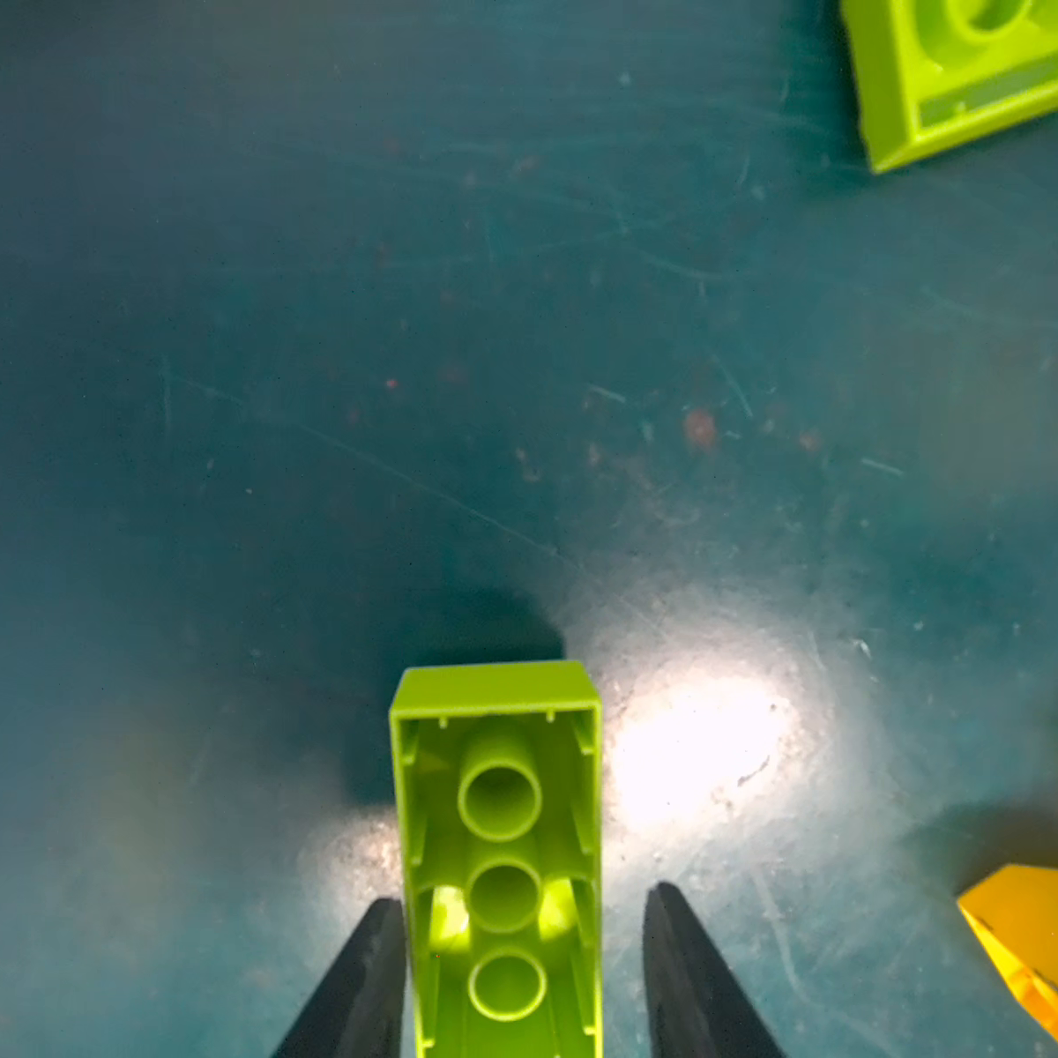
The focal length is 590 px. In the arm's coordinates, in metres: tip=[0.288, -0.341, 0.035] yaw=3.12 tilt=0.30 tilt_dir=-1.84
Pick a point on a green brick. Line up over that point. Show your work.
Green brick: pixel (497, 725)
Spot straight below the gripper: (517, 888)
Error right in the image ~ -0.003 m
Error up in the image ~ 0.023 m
Image right, in the arm's axes = (cos(yaw), sin(yaw)) = (cos(3.12), sin(3.12)) = (-1.000, 0.022)
Image up, in the arm's axes = (-sin(yaw), cos(yaw)) = (-0.022, -1.000)
Move = error right * image right + error up * image up = -0.003 * (-1.000, 0.022) + 0.023 * (-0.022, -1.000) = (0.002, -0.023) m
Goal = tip + move = (0.288, -0.341) + (0.002, -0.023) = (0.290, -0.364) m
Distance to move = sqrt(0.002**2 + (-0.023)**2) = 0.023 m
Lined up before the move (within 0.02 m)? 0.023 >= 0.02, so no
